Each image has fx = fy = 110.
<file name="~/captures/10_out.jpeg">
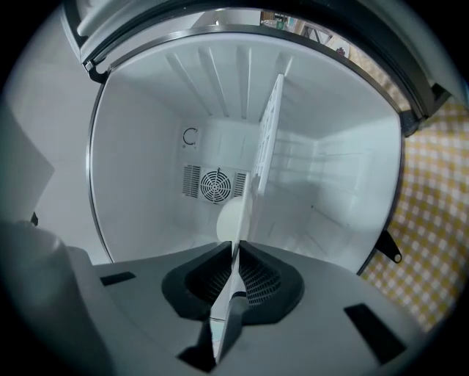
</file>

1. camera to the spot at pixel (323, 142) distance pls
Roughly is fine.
22cm.
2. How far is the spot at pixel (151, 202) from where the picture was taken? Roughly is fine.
23cm.
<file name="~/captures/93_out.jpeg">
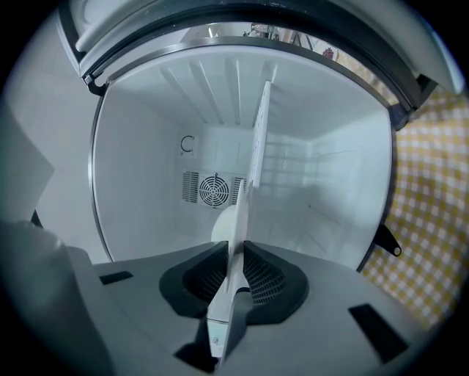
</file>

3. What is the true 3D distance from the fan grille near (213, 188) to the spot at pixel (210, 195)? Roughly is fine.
2cm.
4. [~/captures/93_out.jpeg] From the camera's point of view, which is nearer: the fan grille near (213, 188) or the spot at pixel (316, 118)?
The spot at pixel (316, 118).
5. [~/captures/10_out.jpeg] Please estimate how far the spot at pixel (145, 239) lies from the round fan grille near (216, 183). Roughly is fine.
23cm.
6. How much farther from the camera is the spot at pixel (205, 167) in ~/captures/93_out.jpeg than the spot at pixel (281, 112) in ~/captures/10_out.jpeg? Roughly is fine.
12cm.
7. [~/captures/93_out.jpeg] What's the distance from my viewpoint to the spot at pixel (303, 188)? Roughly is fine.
27cm.
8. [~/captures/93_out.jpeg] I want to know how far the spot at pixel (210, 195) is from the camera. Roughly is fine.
29cm.
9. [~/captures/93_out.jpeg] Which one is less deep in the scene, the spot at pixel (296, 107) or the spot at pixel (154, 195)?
The spot at pixel (296, 107).
